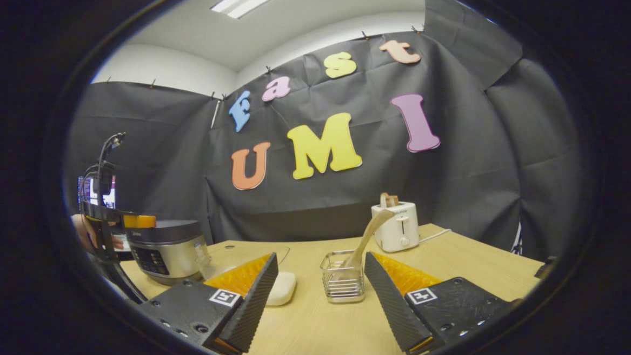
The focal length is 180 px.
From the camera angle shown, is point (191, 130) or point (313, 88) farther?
point (191, 130)

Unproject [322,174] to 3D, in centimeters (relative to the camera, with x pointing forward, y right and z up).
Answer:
(85.5, 3.4, 1.7)

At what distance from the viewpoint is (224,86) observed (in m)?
1.745

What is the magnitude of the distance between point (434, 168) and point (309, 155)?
0.603m

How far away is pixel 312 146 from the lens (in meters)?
0.895

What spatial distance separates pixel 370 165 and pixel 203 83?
2.061m

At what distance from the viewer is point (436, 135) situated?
0.636 meters

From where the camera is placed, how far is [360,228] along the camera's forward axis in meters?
0.763

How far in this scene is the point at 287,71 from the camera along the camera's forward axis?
1.083m

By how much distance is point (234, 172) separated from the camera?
3.663 feet

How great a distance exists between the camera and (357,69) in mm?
832

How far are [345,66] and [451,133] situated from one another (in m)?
0.723

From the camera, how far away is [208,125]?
129.2cm

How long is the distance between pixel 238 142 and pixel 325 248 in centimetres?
96.2

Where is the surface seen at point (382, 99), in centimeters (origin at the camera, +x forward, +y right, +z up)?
(75.4, 32.0, 43.7)

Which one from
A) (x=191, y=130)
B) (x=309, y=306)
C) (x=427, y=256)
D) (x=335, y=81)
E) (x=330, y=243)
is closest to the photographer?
(x=309, y=306)
